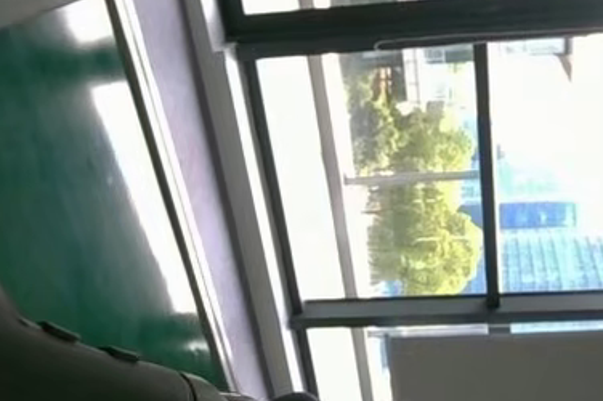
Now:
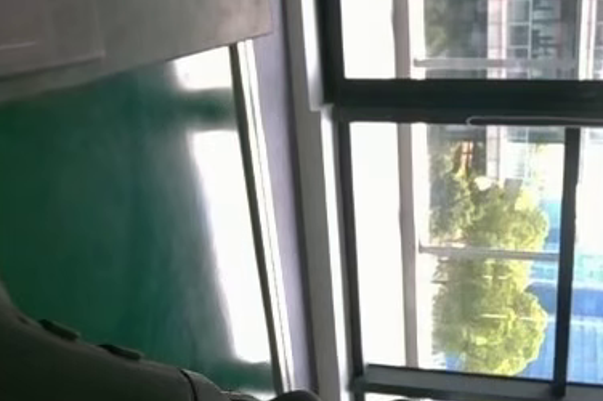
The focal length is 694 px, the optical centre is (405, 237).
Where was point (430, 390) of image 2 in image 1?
[373, 318]
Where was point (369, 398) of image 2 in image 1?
[312, 334]
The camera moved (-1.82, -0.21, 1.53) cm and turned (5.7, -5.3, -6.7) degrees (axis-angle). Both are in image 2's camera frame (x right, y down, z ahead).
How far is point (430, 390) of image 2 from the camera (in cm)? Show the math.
In image 1: (373, 318)
Lens distortion: small
Corrected for the turn = (373, 318) rotated by (-5.7, 5.3, 6.7) degrees = (424, 388)
Parallax in x = 424 − 430 = -6 px, too small to triangulate
Depth ≈ 202.5 cm
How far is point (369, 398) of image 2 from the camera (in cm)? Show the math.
In image 1: (312, 334)
Lens distortion: small
Corrected for the turn = (312, 334) rotated by (-5.7, 5.3, 6.7) degrees = (361, 396)
Parallax in x = 361 − 369 = -8 px, too small to triangulate
Depth ≈ 207.2 cm
